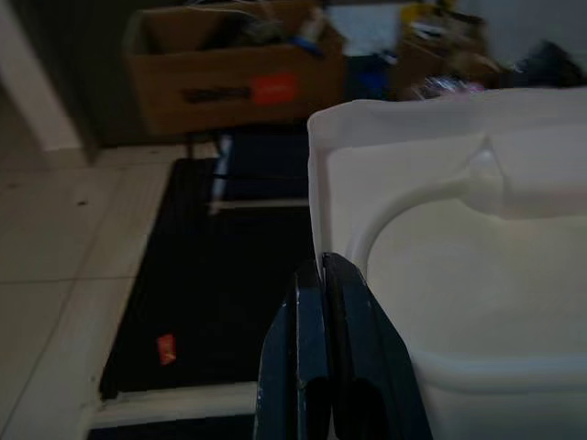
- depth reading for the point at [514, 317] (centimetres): 11.1
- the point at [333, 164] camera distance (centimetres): 15.4
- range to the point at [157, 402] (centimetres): 79.7
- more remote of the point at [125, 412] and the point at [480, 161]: point at [125, 412]
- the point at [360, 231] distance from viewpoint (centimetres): 13.0
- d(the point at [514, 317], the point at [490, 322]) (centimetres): 0.8
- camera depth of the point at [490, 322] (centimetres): 11.0
